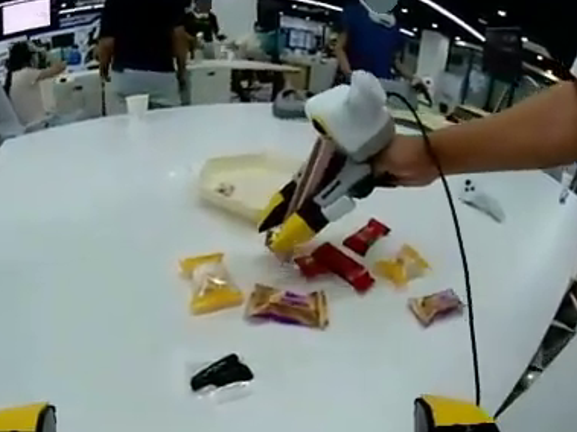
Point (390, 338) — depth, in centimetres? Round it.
About 31 centimetres from the camera.
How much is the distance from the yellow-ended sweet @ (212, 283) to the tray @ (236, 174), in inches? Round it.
~12 inches
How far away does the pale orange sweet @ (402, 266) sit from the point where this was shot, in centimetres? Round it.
Looks like 40 centimetres.
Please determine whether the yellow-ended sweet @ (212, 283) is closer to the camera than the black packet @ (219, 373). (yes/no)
no
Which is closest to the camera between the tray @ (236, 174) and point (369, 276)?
Point (369, 276) is nearer the lens.
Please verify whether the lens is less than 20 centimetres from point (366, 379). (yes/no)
no
